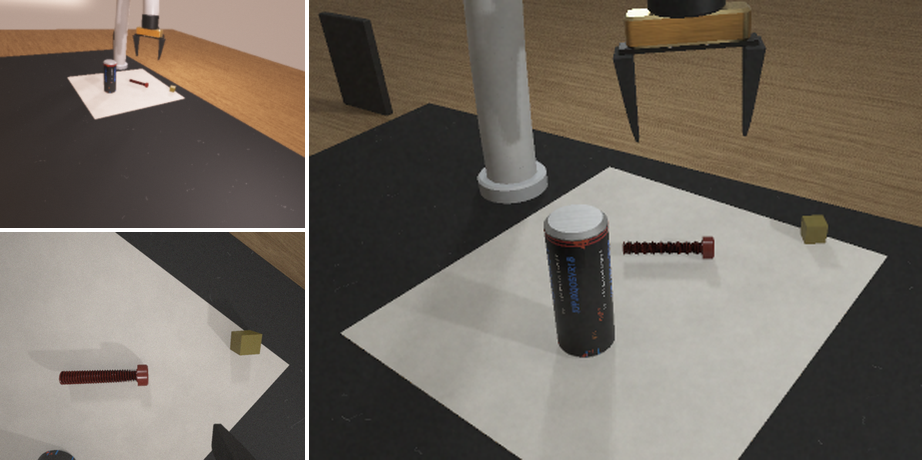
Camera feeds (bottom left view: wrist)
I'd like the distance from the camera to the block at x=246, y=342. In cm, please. 19.7
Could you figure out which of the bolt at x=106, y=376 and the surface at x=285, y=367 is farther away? surface at x=285, y=367
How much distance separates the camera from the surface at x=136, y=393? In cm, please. 23.0
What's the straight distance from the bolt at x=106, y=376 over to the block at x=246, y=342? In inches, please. 6.2
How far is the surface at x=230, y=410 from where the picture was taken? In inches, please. 9.8
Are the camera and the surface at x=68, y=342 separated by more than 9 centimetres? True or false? true
